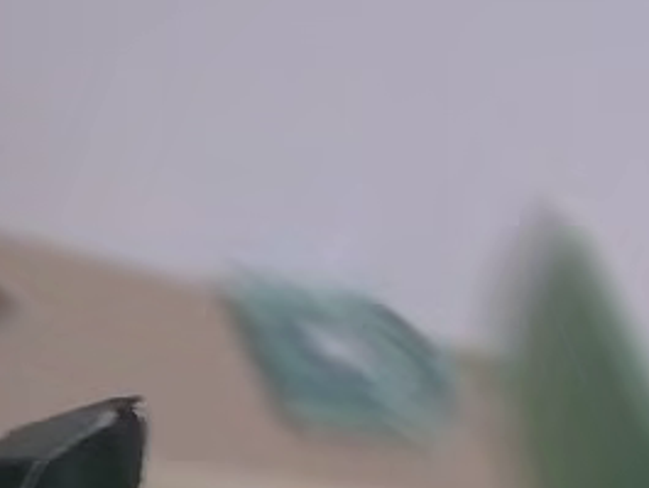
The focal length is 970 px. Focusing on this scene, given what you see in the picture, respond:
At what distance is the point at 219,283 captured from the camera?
1.999 feet

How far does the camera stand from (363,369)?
594 millimetres

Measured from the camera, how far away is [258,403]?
0.533 metres

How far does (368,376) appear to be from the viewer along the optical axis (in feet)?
1.932

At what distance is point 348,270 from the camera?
0.634 m

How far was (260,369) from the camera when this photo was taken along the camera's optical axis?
0.574 m

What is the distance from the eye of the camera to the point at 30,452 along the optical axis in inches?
3.02

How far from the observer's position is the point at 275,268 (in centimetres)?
61.6

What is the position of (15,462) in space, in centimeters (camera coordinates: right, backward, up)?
(-2.4, -7.4, -1.7)

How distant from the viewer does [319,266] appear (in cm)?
62.6

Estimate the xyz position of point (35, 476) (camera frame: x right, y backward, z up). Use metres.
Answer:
(-0.022, -0.072, -0.018)
